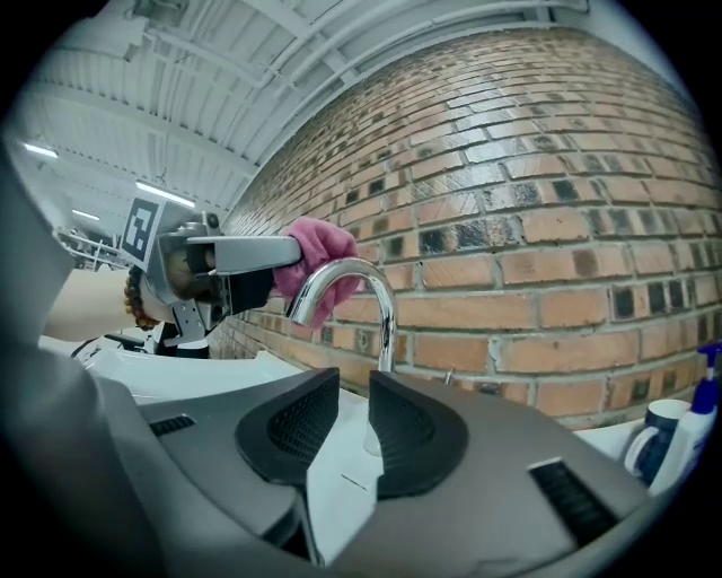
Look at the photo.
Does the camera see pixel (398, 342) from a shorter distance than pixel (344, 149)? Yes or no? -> Yes.
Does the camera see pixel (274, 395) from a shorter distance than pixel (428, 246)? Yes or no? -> Yes.
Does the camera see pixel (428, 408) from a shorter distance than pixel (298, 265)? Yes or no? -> Yes.
